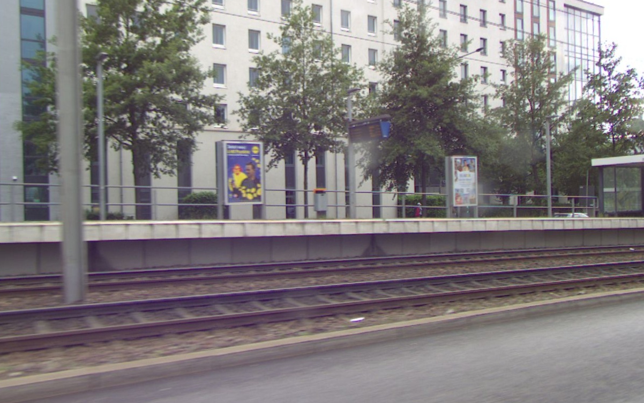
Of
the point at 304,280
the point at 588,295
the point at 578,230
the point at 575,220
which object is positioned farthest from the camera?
the point at 578,230

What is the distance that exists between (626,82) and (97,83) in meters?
44.9

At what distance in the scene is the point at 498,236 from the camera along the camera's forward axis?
20.0 metres

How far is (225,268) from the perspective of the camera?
12.2 m

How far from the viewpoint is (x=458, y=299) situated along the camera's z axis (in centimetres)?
887

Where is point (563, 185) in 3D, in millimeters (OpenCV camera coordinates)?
(21549, -1366, 50394)

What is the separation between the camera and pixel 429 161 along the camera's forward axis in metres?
32.7

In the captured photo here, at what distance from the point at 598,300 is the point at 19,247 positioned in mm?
10945

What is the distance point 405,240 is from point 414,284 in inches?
278

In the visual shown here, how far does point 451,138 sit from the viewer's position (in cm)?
3419

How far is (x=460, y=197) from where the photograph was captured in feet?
70.0

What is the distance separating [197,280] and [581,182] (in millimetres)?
42566

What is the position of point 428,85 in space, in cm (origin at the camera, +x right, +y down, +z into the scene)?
(642, -685, 3323)

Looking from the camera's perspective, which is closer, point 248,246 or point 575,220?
point 248,246

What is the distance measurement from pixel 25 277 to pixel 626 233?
2402 cm

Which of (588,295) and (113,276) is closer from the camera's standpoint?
(588,295)

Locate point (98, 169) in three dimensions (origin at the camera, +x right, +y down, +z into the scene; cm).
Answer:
(-601, -81, 1359)

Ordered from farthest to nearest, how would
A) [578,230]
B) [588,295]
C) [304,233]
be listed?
[578,230] > [304,233] > [588,295]

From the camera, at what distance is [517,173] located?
4849 cm

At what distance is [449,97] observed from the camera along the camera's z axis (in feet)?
112

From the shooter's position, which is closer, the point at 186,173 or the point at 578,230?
the point at 578,230

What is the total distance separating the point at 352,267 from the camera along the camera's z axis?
41.1 ft

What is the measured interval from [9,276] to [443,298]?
8.04m
